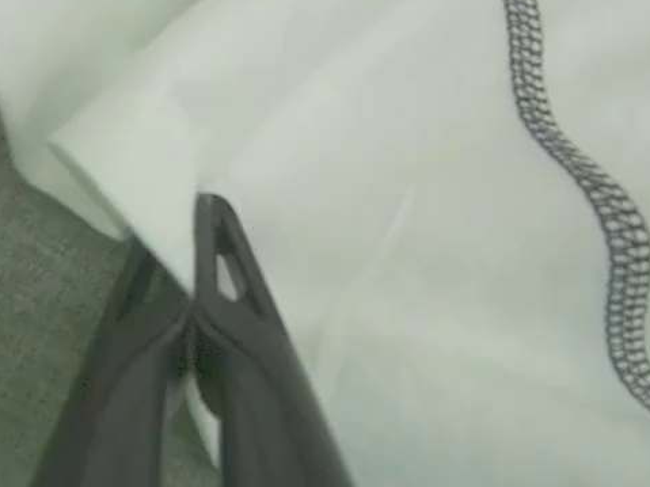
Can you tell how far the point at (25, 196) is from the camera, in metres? approximately 0.116 m
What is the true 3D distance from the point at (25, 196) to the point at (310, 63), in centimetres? approximately 6.7 cm
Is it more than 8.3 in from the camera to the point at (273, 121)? nope
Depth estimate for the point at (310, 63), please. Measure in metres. approximately 0.144 m
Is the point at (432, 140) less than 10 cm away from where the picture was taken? nope
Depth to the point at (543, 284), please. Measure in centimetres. approximately 16.4 cm
